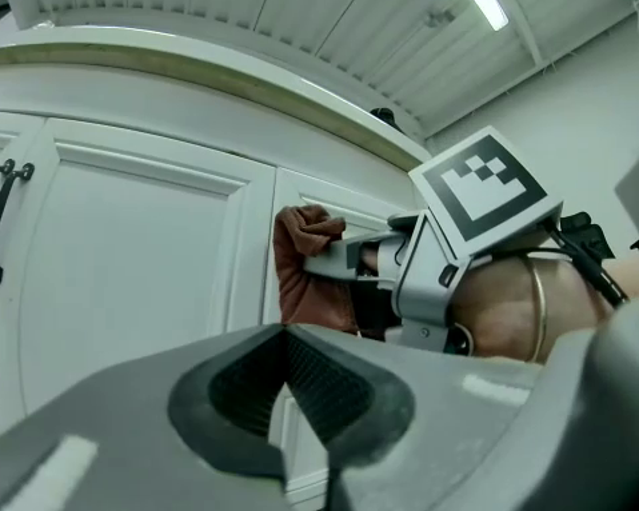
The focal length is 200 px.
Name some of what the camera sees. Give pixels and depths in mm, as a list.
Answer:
- cloth (315, 299): 175 mm

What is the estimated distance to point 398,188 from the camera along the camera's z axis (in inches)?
14.18

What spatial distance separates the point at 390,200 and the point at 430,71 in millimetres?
2707

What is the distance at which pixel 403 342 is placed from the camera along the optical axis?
0.124 meters

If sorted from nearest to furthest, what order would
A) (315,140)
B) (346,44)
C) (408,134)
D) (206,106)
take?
(206,106) < (315,140) < (346,44) < (408,134)

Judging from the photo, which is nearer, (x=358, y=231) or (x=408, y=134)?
(x=358, y=231)

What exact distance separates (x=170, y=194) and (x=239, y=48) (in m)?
2.356

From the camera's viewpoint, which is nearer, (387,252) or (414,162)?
(387,252)

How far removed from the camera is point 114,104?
0.110 meters

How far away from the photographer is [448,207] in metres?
0.101

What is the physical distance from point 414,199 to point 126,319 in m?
0.474

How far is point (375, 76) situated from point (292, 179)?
8.904 feet

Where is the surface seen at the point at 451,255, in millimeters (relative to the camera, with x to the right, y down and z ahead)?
(67, 2, 97)

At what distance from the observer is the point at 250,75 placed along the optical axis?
6.96 inches

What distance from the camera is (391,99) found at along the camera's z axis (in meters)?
2.209

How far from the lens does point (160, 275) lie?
14.9 centimetres

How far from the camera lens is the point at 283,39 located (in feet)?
4.547

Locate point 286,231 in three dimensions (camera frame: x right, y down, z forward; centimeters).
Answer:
(-2.9, -2.1, 17.4)
